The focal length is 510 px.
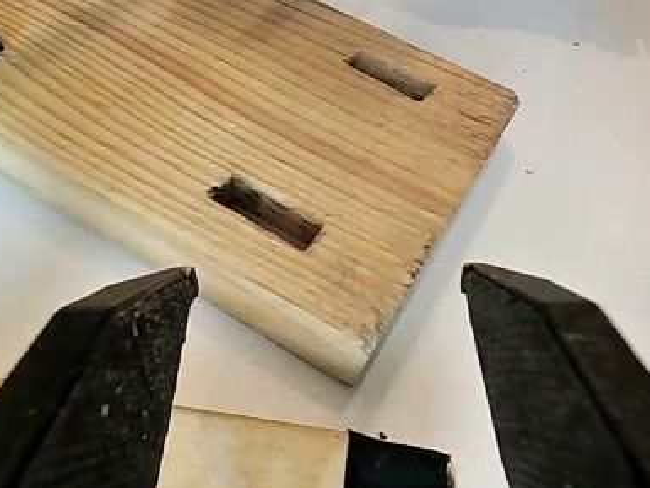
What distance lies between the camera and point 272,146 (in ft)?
0.610

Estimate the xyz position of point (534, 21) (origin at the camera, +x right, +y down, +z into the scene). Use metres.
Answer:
(0.119, -0.127, 0.296)

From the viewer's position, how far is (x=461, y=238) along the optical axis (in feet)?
0.674

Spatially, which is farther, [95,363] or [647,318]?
[647,318]

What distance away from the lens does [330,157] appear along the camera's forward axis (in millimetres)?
186

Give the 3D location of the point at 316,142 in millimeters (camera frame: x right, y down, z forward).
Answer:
(-3, -38, 190)

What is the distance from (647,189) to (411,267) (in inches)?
5.69

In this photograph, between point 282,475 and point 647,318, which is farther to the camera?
point 647,318

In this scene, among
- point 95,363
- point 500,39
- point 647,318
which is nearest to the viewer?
point 95,363

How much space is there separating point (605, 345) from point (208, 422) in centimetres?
11.0

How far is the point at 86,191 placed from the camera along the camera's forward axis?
0.168m

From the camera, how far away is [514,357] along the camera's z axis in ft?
0.259

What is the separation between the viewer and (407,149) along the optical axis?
7.66 inches

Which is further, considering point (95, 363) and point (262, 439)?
point (262, 439)

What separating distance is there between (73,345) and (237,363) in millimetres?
102

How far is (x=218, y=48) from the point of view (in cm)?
21.2

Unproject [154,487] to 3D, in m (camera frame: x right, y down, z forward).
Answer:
(-0.027, 0.038, 0.079)

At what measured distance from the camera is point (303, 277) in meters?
0.156

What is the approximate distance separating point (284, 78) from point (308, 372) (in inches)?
4.61

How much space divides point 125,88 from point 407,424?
0.157m

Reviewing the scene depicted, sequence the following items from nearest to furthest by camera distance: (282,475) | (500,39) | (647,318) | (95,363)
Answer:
(95,363) < (282,475) < (647,318) < (500,39)

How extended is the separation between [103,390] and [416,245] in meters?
0.121

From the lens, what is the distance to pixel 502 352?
0.084 meters
